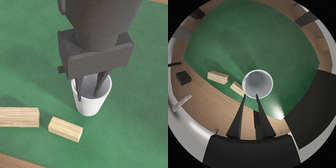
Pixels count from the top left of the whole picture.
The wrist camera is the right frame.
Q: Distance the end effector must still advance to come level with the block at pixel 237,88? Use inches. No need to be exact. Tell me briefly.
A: 3 in.
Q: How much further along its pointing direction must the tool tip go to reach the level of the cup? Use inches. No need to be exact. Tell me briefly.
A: 3 in.
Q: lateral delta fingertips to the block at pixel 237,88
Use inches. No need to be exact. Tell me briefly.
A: 2 in left, roughly.
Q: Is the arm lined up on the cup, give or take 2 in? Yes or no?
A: yes
